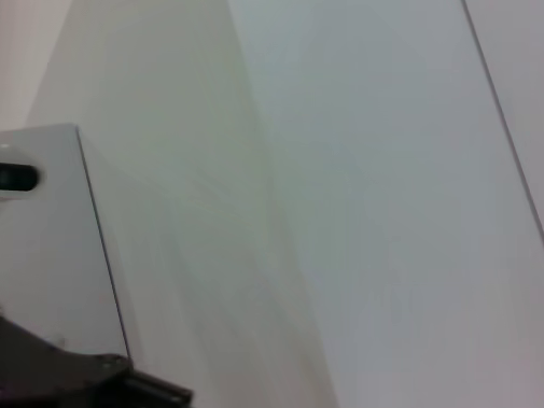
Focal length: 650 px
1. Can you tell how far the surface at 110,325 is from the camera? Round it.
About 2.0 meters.
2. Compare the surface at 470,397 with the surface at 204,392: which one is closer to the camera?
The surface at 470,397.
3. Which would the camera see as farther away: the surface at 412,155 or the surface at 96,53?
The surface at 96,53.
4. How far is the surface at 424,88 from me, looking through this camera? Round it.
About 0.7 meters.
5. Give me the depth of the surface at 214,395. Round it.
About 1.5 meters.
